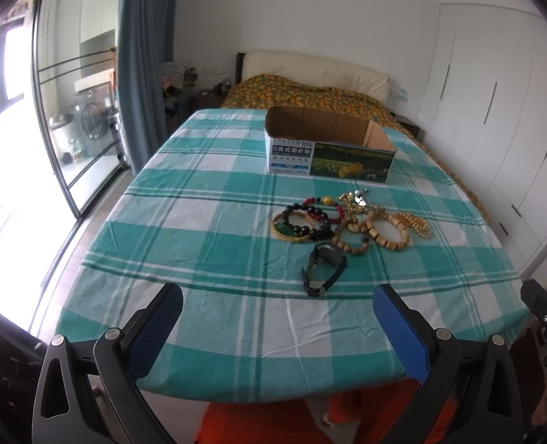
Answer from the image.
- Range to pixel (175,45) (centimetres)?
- Depth: 184.2 cm.
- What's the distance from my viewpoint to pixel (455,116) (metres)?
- Close to 1.680 m.
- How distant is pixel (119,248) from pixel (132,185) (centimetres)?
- They're about 17.3 cm apart.
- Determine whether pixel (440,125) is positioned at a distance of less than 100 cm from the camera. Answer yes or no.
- No.
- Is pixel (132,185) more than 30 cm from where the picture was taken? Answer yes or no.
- Yes.
